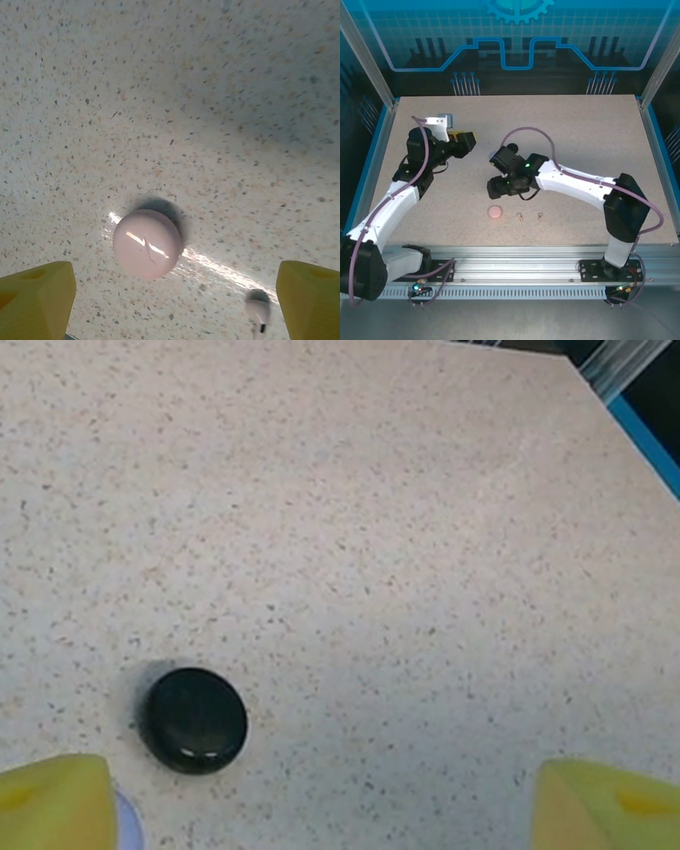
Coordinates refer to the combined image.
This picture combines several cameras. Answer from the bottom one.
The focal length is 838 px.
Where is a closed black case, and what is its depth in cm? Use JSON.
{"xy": [196, 717], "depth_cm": 36.5}
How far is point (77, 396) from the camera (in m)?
0.488
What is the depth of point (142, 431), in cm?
49.5
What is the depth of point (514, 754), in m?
0.469
